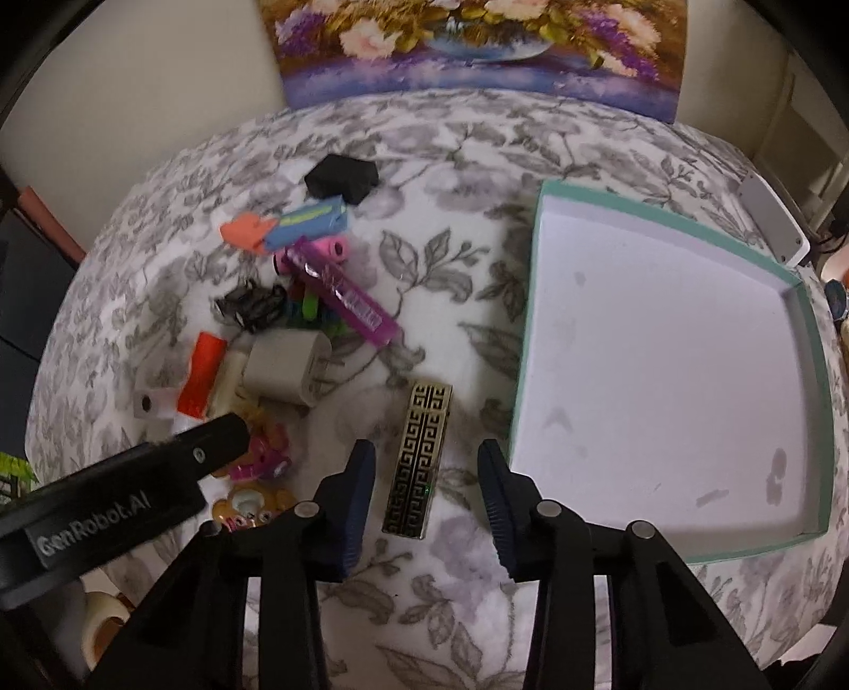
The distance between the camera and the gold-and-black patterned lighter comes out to 15.0 cm.
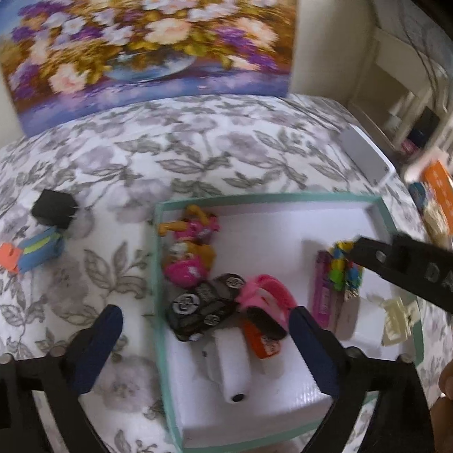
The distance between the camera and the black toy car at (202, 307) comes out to 15.4 cm.
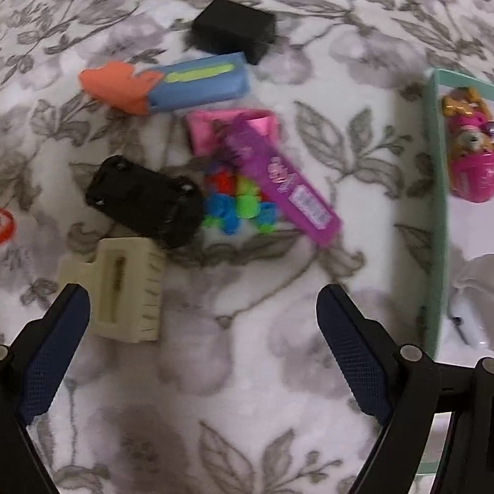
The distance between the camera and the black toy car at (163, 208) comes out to 15.8 cm.
